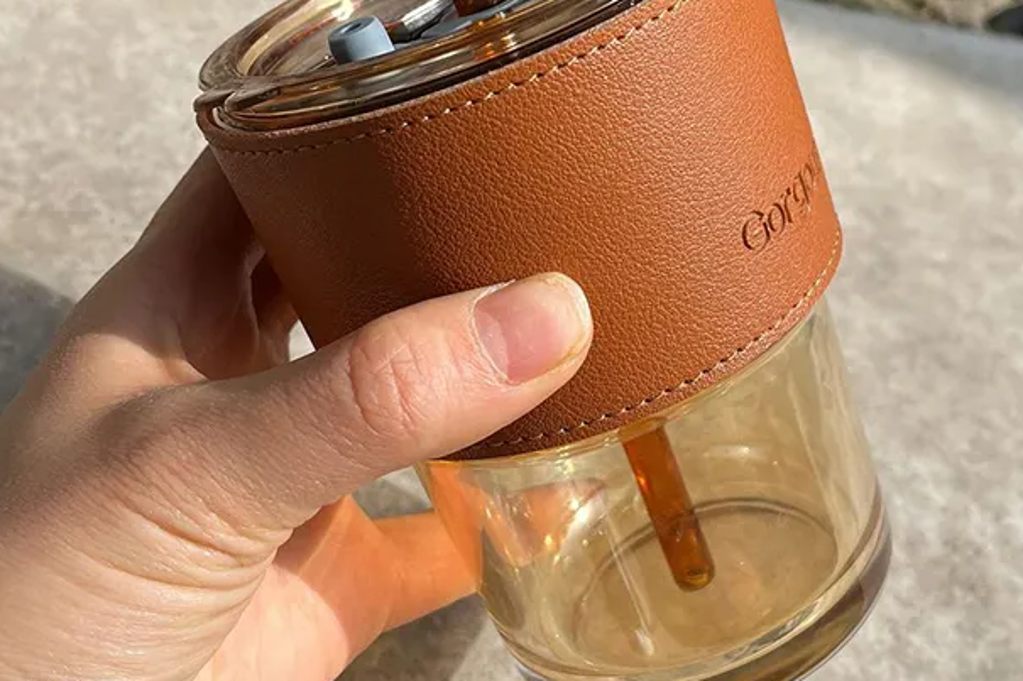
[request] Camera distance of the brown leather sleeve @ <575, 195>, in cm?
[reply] 36.1 centimetres.
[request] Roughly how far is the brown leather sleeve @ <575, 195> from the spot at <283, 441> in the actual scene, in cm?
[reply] 6.2 centimetres.
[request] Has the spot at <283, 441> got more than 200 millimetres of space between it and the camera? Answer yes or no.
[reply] Yes.
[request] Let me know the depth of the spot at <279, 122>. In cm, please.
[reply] 36.5 centimetres.
